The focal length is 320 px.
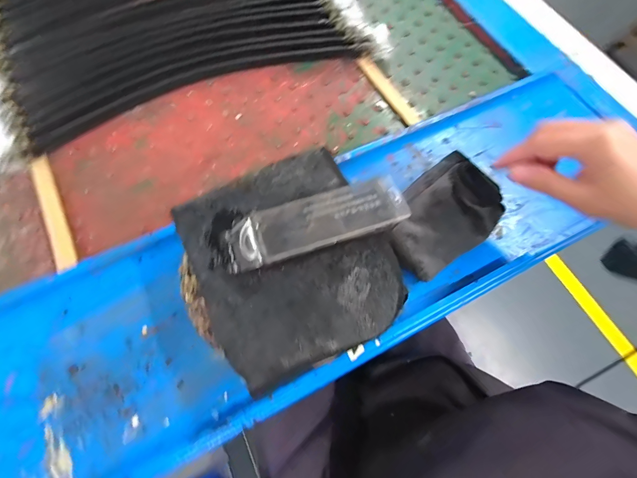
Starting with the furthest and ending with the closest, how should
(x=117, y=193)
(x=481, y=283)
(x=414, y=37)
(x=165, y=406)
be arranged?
(x=414, y=37)
(x=117, y=193)
(x=481, y=283)
(x=165, y=406)

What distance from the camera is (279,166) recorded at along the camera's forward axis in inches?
11.80

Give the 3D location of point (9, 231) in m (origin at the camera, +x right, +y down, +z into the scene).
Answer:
(-0.344, -0.009, 0.357)

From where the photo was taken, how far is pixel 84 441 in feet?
0.870

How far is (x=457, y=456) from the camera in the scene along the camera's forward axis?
0.802 feet

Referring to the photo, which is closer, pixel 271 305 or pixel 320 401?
pixel 271 305

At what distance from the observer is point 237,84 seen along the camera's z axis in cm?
45.0

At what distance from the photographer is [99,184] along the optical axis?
378mm

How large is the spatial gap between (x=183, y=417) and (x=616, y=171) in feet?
1.275

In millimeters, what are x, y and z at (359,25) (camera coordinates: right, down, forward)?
(62, -319, 479)

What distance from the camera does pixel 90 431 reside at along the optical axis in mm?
269

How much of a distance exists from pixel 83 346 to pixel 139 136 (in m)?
0.257

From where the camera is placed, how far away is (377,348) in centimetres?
28.8

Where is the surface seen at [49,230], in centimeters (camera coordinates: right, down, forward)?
(-29.4, -0.9, 35.2)

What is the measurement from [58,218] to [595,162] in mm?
509

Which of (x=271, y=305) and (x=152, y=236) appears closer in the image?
(x=271, y=305)

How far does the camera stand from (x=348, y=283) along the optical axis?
10.00 inches

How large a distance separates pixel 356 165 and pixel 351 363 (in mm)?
213

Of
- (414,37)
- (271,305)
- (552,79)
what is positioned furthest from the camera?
(414,37)

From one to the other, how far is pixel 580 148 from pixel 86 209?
475 millimetres

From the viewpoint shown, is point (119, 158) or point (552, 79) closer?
point (119, 158)

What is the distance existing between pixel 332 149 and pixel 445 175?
5.75 inches

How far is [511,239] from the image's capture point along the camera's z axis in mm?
352
